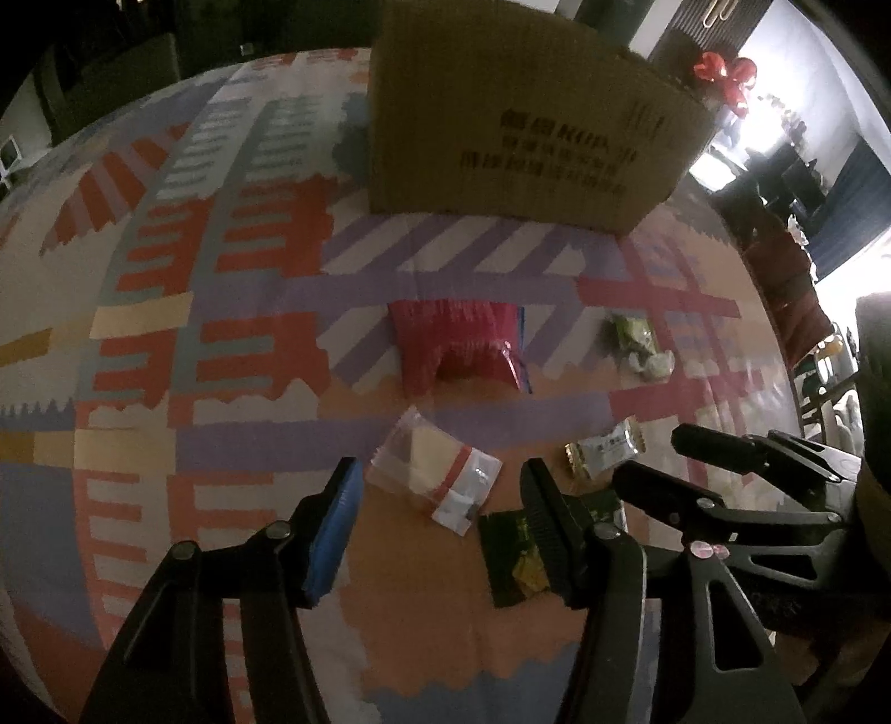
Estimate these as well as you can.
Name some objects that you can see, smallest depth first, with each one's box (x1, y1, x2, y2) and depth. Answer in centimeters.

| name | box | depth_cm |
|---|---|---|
| clear plastic snack packet | [368, 406, 502, 536] | 16.4 |
| red snack packet | [389, 299, 528, 397] | 16.4 |
| clear plastic snack packet | [565, 416, 646, 483] | 18.1 |
| white wrapped candy | [628, 350, 675, 380] | 21.0 |

